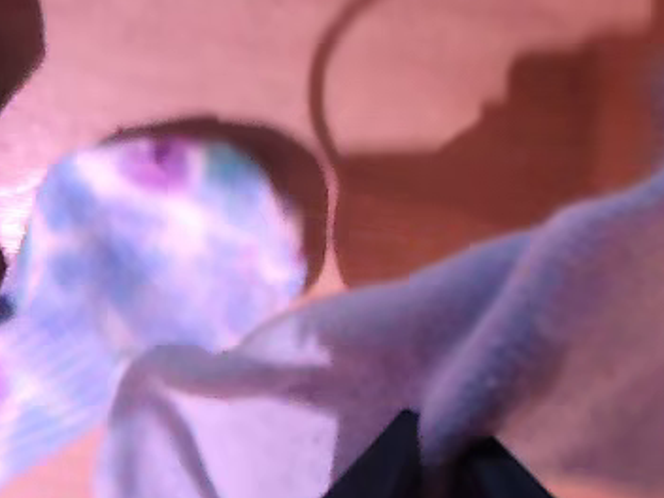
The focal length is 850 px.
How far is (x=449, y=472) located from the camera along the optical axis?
4.45 inches

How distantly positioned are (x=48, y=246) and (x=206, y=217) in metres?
0.042

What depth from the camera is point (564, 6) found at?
0.258m

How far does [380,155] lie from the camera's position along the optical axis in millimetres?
265

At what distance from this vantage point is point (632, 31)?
260mm

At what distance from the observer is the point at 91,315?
24.0 centimetres

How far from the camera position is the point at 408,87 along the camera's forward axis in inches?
10.31

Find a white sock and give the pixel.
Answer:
(559,349)

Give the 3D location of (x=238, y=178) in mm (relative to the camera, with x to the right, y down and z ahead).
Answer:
(-26, -20, 243)

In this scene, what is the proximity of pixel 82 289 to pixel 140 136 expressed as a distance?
51 mm

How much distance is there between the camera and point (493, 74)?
10.30 inches

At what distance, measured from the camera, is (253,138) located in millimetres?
263

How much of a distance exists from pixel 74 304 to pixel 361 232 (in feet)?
0.283

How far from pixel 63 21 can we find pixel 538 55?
0.461 feet

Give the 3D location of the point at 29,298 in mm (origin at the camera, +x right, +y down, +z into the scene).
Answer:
(-80, 13, 237)
